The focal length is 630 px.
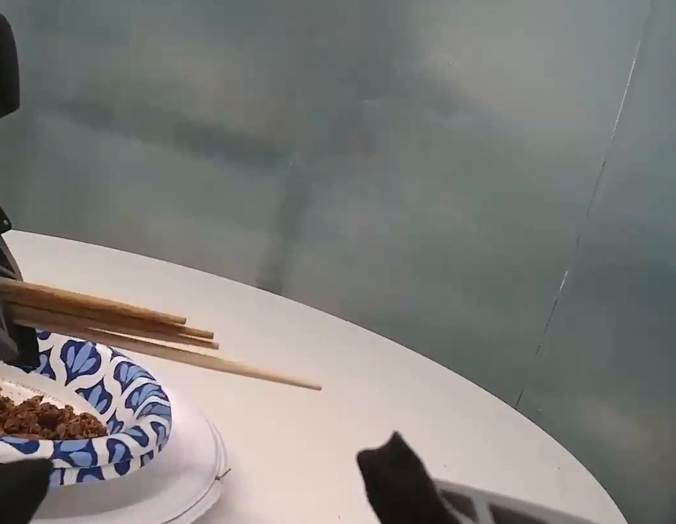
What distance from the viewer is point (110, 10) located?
1.09 metres

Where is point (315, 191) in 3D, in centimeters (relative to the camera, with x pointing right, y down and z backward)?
(-3.1, -11.9, -104.4)

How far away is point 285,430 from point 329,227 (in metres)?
0.60

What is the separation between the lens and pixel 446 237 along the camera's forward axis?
1011 mm

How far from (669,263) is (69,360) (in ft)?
2.88

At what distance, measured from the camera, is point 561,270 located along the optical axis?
982 millimetres

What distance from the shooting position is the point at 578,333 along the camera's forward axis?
0.98 meters

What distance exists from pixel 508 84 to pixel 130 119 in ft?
2.07

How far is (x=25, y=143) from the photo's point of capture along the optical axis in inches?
44.89

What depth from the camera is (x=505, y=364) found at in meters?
1.00

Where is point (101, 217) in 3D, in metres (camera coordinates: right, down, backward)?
(-0.429, -0.091, -1.119)

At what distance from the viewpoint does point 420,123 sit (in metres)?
1.01

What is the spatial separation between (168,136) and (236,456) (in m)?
0.80

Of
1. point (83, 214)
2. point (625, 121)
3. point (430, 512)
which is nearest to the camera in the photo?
point (430, 512)

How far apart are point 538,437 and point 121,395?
0.48m

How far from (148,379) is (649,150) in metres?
0.85

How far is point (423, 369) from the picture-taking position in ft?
2.62

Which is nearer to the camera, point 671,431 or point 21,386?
point 21,386

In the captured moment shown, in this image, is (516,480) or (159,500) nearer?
(159,500)

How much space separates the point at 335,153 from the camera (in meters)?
1.03

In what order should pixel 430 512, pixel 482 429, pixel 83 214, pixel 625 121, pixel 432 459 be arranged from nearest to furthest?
1. pixel 430 512
2. pixel 432 459
3. pixel 482 429
4. pixel 625 121
5. pixel 83 214

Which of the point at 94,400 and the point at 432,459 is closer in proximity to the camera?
the point at 94,400

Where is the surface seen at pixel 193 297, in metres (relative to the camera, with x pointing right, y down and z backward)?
(-0.183, 0.042, -0.806)
